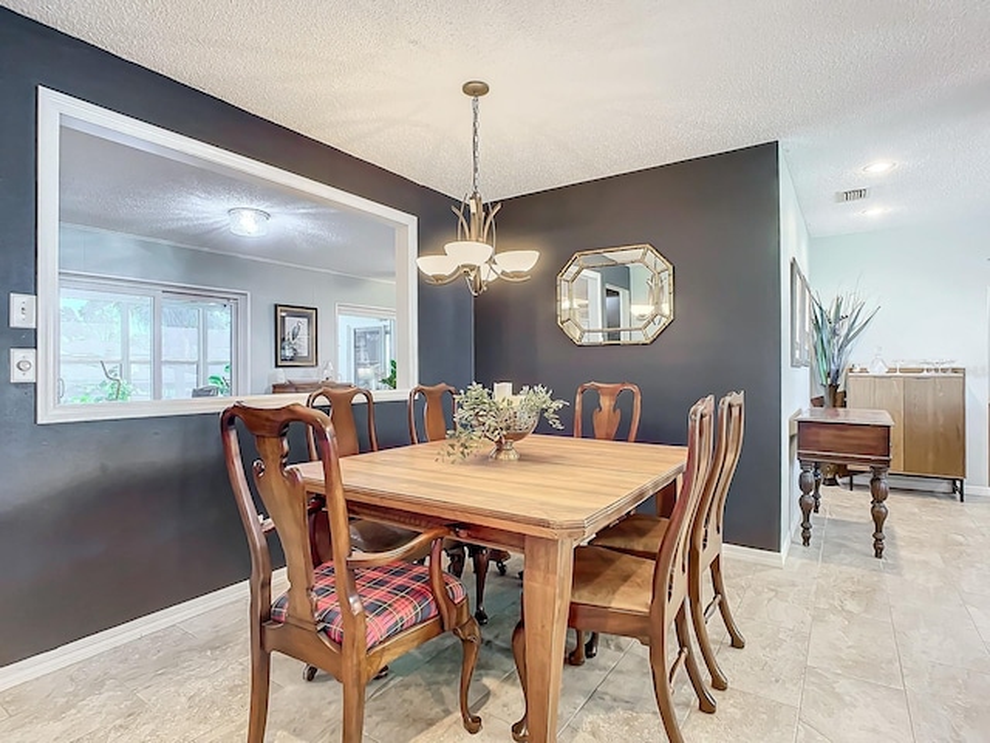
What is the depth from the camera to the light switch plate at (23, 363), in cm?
204.5
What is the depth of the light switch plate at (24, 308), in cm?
204.7
